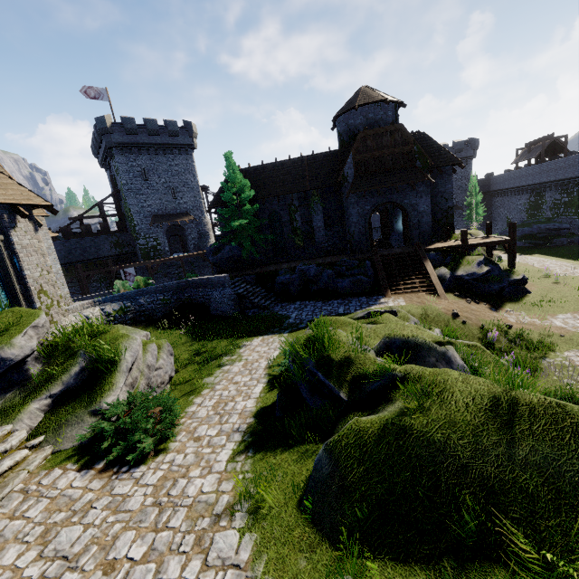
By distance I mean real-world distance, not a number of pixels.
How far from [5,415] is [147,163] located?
37460 mm

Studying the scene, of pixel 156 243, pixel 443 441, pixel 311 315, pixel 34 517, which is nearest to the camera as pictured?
pixel 443 441

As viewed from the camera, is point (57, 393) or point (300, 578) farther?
point (57, 393)

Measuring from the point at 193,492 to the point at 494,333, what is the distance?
14.0 metres

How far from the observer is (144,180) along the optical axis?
3691cm

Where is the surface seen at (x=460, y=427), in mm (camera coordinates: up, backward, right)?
(-2128, -4465, 2630)

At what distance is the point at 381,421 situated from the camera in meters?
4.98

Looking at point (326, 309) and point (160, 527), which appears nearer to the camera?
point (160, 527)

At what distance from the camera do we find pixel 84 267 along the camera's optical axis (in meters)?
35.8

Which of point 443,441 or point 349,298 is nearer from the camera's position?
point 443,441

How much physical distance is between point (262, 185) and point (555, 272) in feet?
85.2

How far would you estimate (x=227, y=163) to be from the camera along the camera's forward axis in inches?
929

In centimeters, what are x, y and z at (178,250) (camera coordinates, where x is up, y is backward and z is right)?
(652, -4794, -1835)

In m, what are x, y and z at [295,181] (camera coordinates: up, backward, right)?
(9.73, -26.05, 0.53)

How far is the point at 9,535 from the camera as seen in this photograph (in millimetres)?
4836

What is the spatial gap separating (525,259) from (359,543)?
3588 centimetres

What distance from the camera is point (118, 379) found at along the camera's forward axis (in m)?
7.99

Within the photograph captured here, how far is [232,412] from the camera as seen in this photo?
7852 mm

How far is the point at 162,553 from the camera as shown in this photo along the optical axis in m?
4.32

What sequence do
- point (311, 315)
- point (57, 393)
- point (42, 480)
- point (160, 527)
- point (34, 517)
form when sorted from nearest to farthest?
1. point (160, 527)
2. point (34, 517)
3. point (42, 480)
4. point (57, 393)
5. point (311, 315)

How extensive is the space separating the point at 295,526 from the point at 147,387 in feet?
20.6

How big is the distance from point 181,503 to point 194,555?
1073 millimetres

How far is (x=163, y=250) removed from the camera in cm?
3903
